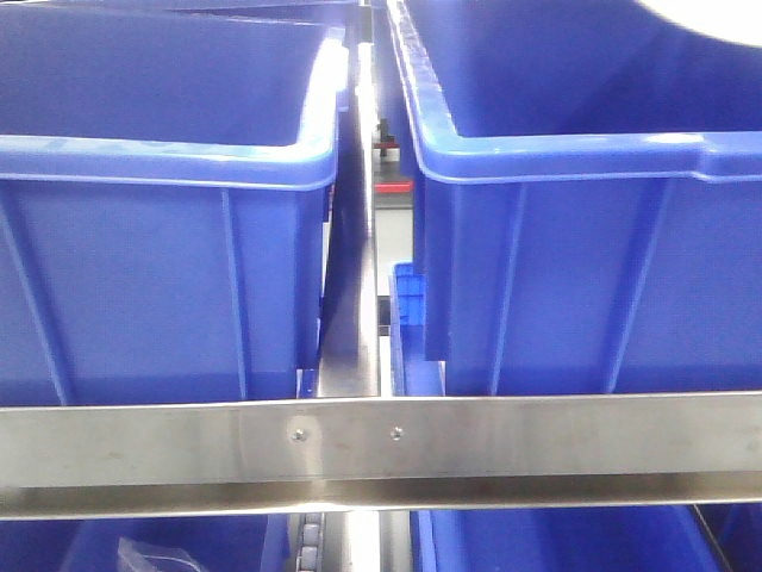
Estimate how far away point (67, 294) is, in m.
0.303
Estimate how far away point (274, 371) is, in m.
0.336
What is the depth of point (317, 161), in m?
0.258
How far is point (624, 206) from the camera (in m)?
0.283
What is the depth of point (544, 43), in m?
0.673
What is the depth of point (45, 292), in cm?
29.7
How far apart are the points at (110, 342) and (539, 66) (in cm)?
57.0
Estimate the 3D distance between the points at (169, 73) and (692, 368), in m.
0.508
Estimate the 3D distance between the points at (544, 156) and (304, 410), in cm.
18.8
